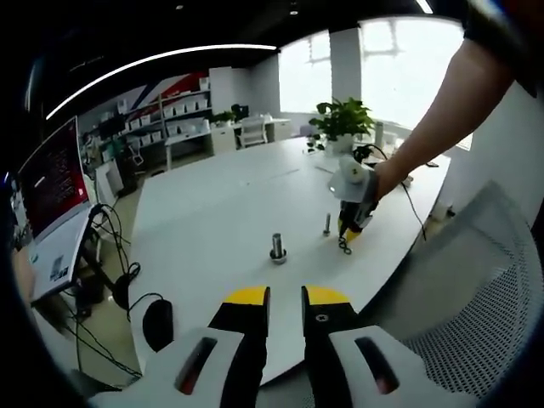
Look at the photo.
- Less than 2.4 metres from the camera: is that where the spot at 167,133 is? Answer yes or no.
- no
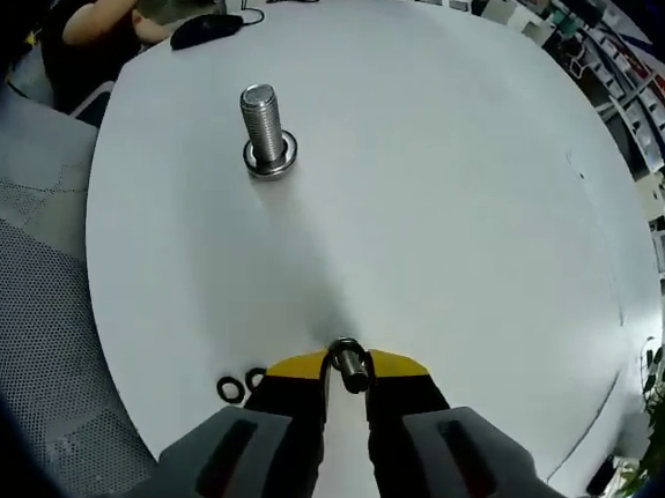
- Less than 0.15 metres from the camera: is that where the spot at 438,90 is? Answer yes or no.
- no
